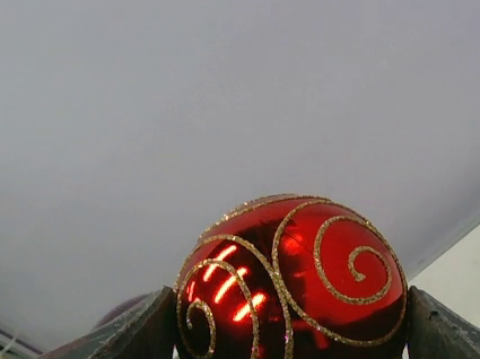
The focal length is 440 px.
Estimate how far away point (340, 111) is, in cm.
64.9
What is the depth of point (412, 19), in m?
0.614
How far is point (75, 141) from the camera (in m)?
0.579
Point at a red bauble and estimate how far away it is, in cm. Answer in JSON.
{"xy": [291, 287], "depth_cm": 11.5}
